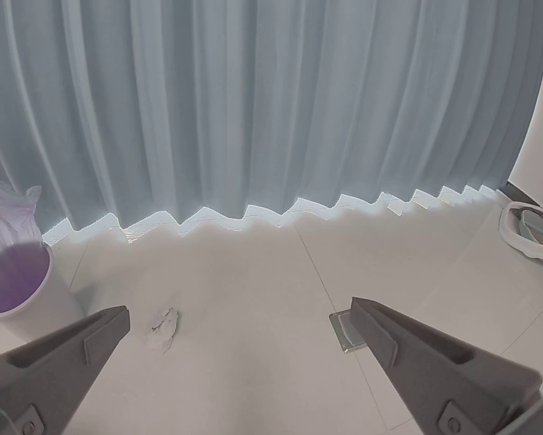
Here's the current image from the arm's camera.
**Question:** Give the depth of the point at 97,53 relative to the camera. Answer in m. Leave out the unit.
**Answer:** 0.443

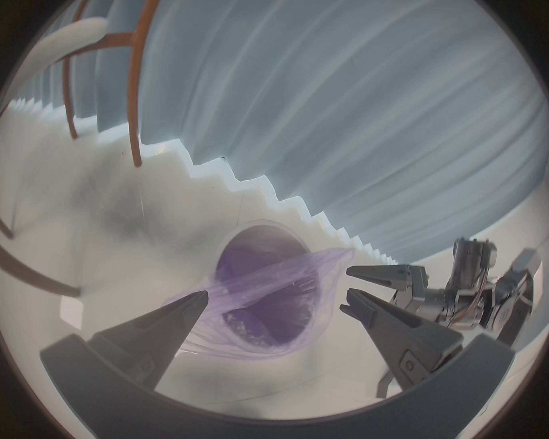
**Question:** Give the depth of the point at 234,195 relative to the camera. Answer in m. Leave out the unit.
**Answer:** 0.568

